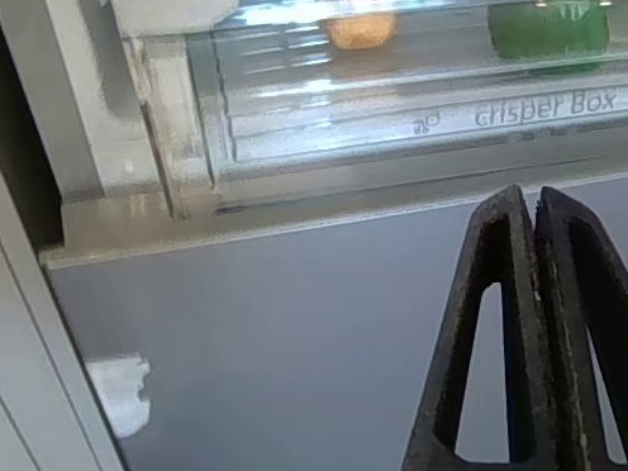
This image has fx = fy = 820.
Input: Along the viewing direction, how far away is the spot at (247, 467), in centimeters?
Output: ~71.6 cm
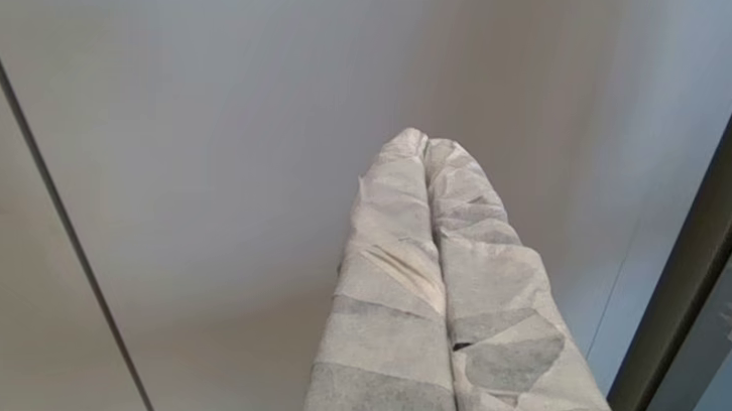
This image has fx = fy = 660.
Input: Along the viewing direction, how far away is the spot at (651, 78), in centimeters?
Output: ~47.0 cm
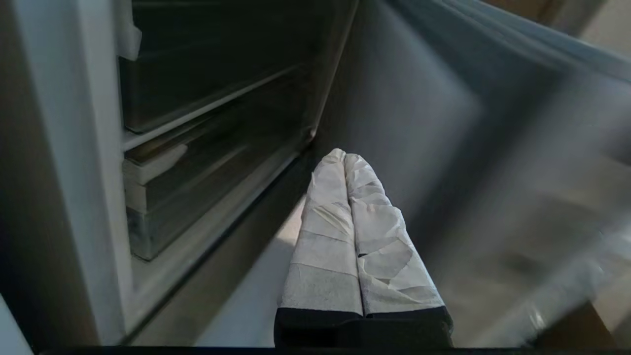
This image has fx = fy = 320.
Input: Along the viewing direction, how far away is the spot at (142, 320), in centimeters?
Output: ~36.6 cm
